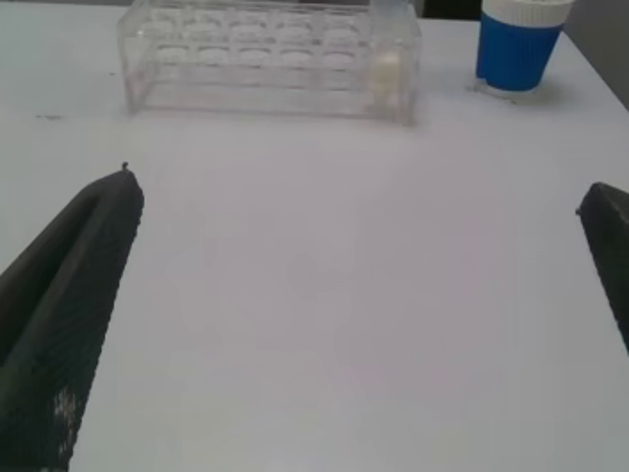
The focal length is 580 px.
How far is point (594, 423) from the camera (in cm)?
27.6
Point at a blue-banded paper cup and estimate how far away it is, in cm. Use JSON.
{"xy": [528, 2], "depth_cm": 46.2}
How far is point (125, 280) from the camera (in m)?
0.337
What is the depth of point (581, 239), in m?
0.376
